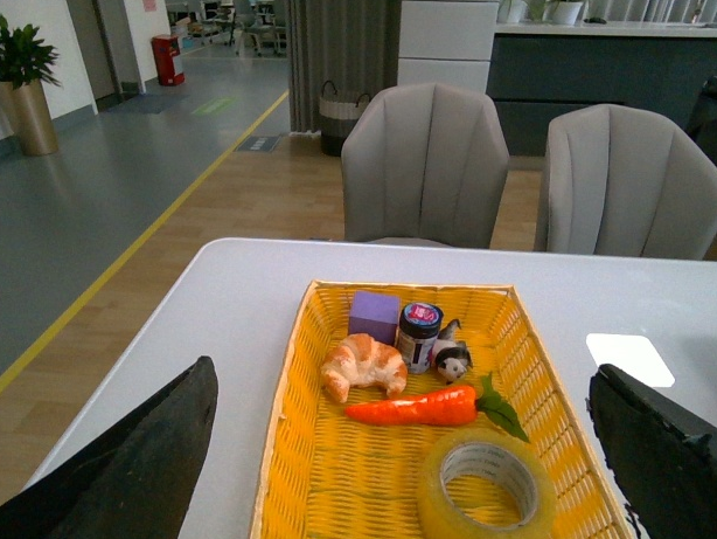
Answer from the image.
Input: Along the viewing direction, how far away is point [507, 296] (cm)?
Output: 60.9 cm
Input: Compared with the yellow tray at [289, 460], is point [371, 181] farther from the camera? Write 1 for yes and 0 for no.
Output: 1
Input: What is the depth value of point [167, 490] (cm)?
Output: 7.9 cm
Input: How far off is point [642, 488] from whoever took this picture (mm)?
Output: 83 mm
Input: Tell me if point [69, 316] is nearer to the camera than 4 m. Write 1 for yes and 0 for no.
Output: 1
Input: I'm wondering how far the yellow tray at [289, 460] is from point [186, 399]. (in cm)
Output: 35.3 cm
